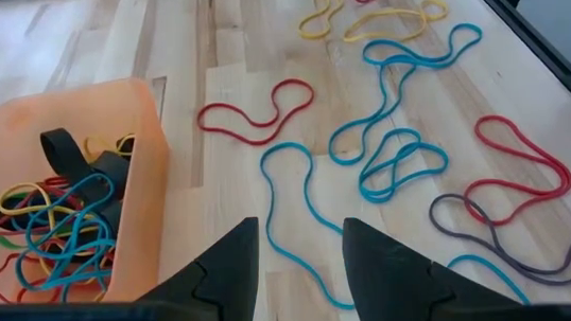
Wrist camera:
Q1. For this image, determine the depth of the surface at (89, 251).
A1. I'd say 223 millimeters.

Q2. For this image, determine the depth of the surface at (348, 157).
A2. I'd say 282 millimeters.

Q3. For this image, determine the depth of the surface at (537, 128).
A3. I'd say 282 millimeters.

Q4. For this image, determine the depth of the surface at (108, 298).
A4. I'd say 163 millimeters.

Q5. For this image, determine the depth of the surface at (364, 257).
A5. I'd say 87 millimeters.

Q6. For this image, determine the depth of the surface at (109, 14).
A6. I'd say 469 millimeters.

